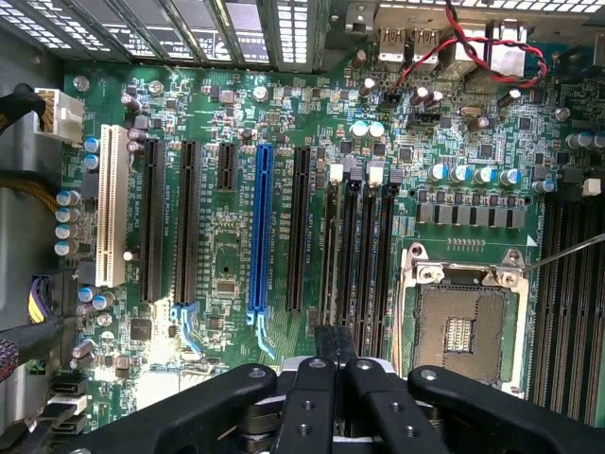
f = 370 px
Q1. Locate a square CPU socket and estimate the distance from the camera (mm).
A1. (460, 325), 210 mm

